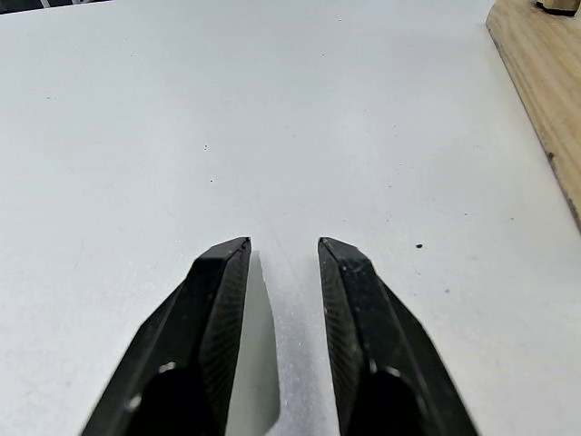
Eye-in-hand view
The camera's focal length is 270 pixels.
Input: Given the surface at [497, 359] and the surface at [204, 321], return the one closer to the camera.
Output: The surface at [204, 321]
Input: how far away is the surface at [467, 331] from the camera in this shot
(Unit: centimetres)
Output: Approx. 9.0 cm
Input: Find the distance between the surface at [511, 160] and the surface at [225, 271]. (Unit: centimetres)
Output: Approx. 14.8 cm
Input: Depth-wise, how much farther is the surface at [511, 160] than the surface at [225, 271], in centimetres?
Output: Approx. 6.0 cm
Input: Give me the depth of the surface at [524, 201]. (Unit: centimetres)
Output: Approx. 12.2 cm
